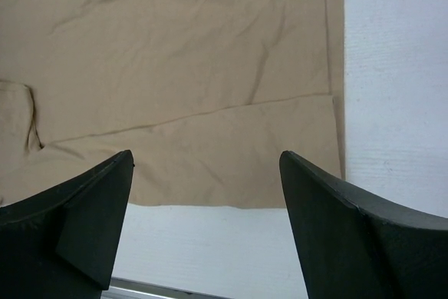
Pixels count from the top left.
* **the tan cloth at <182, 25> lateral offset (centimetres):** left by 2.9
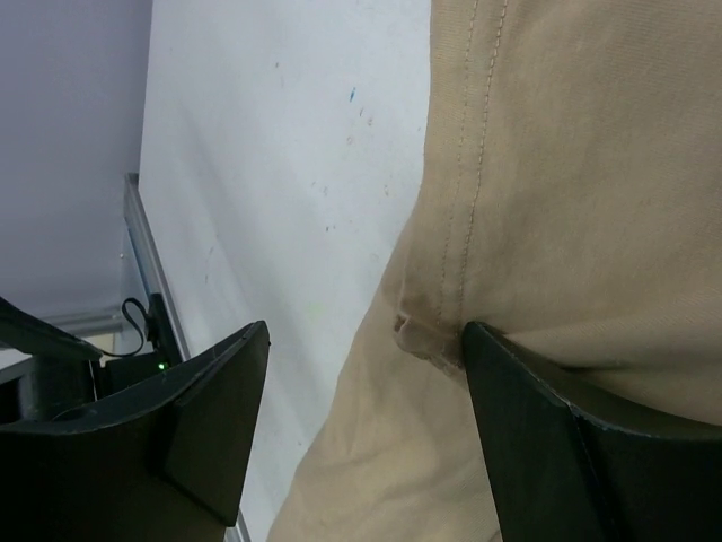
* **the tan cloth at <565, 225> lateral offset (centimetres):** right by 5.3
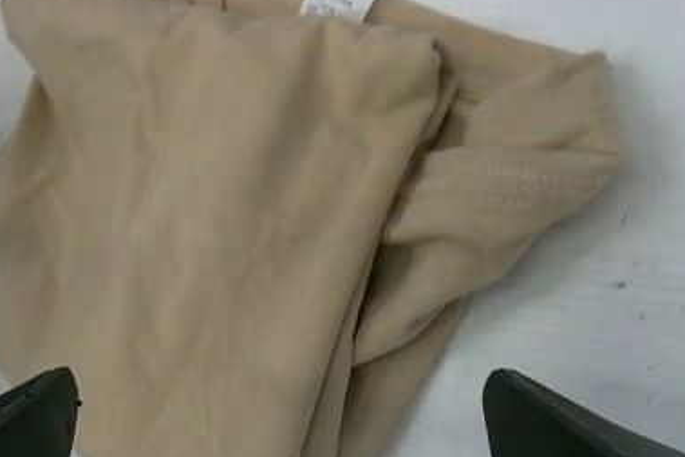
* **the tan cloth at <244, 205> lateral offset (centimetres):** left by 1.3
